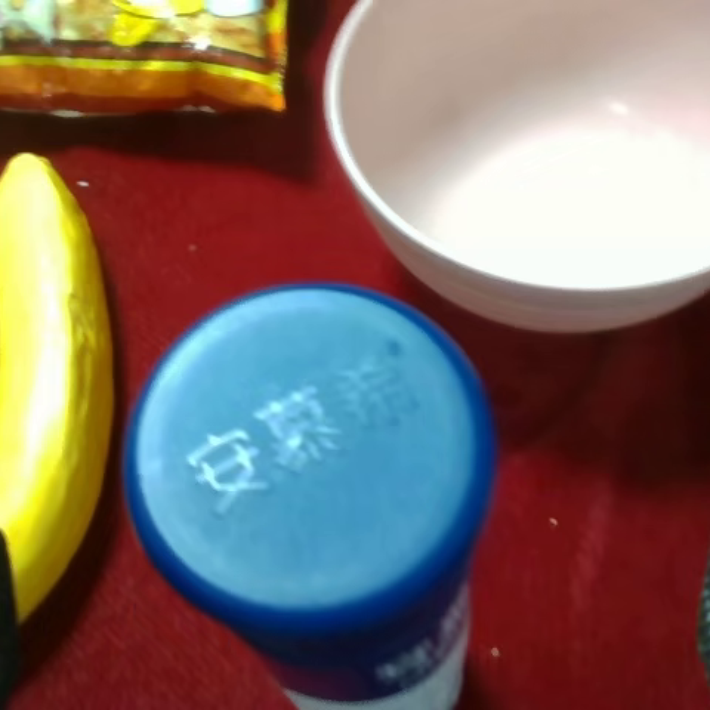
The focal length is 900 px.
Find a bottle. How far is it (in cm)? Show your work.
Location: (311, 443)
Edges: (127, 497), (488, 497)
Apparent size = 488 − 127 = 361 px
Real size ≈ 4.4 cm
Depth = focal length × real size ÷ apparent size = 900 × 4.4 ÷ 361 = 11.0 cm
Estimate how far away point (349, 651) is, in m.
0.117
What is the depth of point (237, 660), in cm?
26.5
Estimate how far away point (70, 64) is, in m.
0.342
